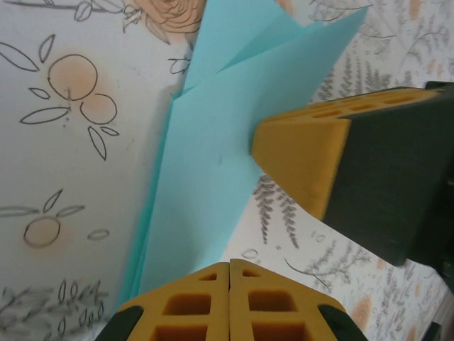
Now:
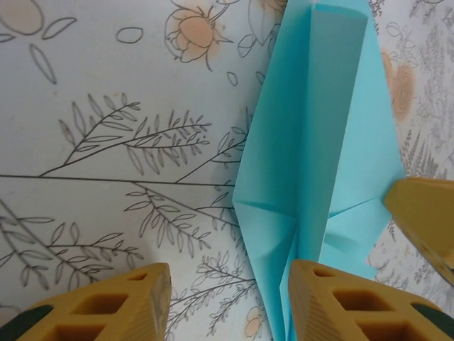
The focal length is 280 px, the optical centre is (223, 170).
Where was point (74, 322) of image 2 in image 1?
on the gripper
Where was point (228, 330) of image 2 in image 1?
out of view
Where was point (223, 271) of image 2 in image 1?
out of view
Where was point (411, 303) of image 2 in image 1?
on the gripper
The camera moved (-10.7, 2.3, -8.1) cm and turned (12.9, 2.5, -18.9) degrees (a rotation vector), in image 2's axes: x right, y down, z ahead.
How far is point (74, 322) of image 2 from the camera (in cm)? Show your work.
In image 1: it moves with the camera, so can't triangulate
Estimated depth ≈ 5.9 cm
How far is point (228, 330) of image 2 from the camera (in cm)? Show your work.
In image 1: out of view, so can't triangulate
Estimated depth ≈ 12.8 cm
